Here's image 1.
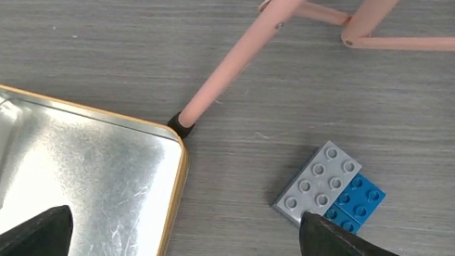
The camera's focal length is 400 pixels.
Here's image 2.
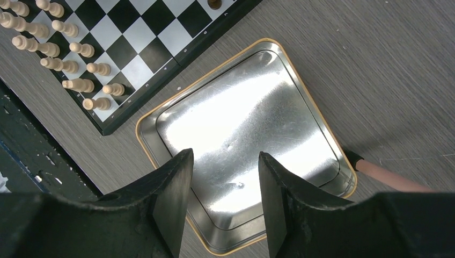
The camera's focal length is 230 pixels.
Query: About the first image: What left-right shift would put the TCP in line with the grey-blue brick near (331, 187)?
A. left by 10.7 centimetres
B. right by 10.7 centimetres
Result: B
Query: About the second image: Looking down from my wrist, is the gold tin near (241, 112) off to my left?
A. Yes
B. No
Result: B
